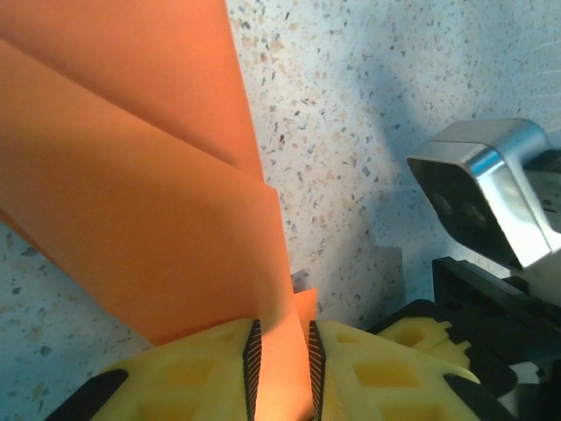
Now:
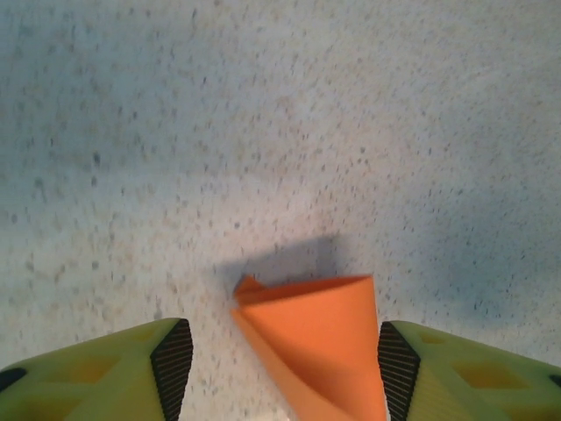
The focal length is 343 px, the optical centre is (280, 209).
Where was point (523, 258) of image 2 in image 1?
[519, 112]
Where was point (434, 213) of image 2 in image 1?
[433, 28]
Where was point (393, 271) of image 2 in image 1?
[374, 126]
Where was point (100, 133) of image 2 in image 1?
out of view
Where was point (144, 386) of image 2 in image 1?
on the gripper
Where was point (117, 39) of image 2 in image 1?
out of view
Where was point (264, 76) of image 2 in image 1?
out of view
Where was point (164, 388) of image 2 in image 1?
on the gripper
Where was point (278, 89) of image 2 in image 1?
out of view
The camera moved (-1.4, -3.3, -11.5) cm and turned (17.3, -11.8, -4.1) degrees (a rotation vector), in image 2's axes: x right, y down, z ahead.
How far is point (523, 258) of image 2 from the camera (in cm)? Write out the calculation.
Match in image 1: (519, 112)
Lens distortion: small
Without the rotation = (519, 112) rotated by (-17.3, 11.8, 4.1) degrees = (636, 233)
Shift in x = 636 − 523 = 113 px
Pixels from centre = 636 − 280 = 356 px
Depth = (focal length × move right − pixels from centre × move ahead) / shift = (343 × (-1.4) − 356 × (-11.5)) / 113 = (-480.2 − (-4094)) / 113 = 3613.8 / 113 = 32.0 cm
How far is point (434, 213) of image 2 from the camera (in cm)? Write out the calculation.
Match in image 1: (433, 28)
Lens distortion: small
Without the rotation = (433, 28) rotated by (-17.3, 11.8, 4.1) degrees = (515, 146)
Shift in x = 515 − 434 = 81 px
Pixels from centre = 515 − 280 = 235 px
Depth = (focal length × move right − pixels from centre × move ahead) / shift = (343 × (-1.4) − 235 × (-11.5)) / 81 = (-480.2 − (-2702.5)) / 81 = 2222.3 / 81 = 27.4 cm
